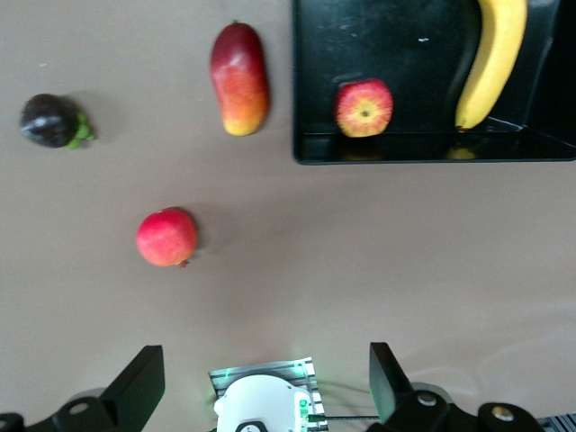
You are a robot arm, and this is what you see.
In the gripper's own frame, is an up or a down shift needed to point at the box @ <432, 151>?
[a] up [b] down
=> a
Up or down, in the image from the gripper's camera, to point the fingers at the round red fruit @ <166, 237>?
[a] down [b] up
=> b
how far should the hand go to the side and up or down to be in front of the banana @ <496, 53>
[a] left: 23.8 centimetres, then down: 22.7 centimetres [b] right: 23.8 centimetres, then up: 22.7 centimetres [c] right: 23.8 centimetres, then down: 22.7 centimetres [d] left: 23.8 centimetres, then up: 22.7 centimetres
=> b
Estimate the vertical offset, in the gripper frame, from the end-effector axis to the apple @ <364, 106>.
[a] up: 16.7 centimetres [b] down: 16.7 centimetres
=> a
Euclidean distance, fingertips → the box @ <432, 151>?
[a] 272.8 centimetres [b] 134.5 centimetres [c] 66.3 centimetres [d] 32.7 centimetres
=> d
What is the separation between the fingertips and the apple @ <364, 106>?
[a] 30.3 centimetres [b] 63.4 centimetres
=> a
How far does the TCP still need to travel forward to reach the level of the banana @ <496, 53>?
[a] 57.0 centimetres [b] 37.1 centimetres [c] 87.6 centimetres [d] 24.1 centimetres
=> d
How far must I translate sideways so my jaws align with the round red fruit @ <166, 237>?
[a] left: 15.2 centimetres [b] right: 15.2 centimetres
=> a
